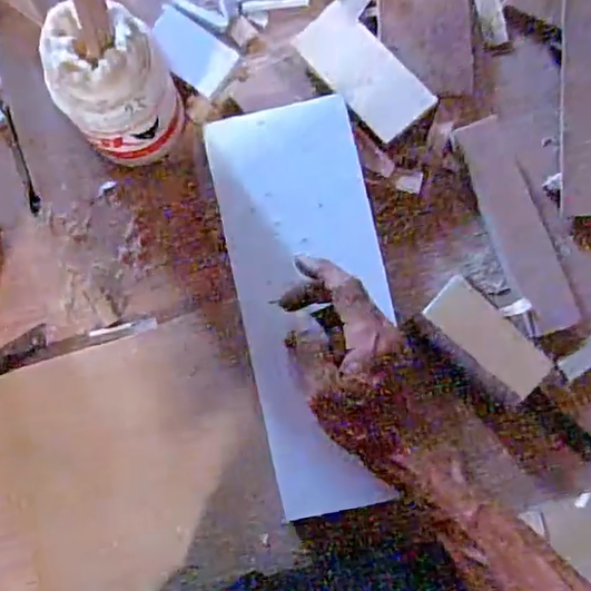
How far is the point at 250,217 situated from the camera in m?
0.503

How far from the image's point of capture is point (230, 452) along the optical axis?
0.508m

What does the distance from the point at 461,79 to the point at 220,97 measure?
19.2 cm

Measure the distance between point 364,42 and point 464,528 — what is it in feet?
1.177

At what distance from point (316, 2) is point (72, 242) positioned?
0.277 metres

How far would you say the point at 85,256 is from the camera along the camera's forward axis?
0.534 metres

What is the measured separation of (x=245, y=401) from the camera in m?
0.507

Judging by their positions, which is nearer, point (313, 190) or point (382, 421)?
point (382, 421)

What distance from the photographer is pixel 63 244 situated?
21.12 inches

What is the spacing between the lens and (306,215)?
50.6cm

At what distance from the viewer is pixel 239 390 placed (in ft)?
1.669

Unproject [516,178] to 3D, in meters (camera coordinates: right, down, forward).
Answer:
(0.170, -0.090, 0.536)

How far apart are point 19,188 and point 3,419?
0.612 feet

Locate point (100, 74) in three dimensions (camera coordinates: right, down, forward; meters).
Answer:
(-0.121, -0.136, 0.415)

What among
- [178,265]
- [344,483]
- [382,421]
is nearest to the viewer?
[382,421]

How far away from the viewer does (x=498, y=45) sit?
0.551 m

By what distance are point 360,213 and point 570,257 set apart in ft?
0.547

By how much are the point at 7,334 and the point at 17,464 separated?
0.339ft

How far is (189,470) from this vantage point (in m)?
0.512

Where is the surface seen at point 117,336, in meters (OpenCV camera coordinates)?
(-0.141, 0.033, 0.523)

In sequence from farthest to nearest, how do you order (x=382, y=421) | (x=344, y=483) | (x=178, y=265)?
(x=178, y=265)
(x=344, y=483)
(x=382, y=421)

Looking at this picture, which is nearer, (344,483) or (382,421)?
(382,421)

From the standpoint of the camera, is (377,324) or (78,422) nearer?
(377,324)
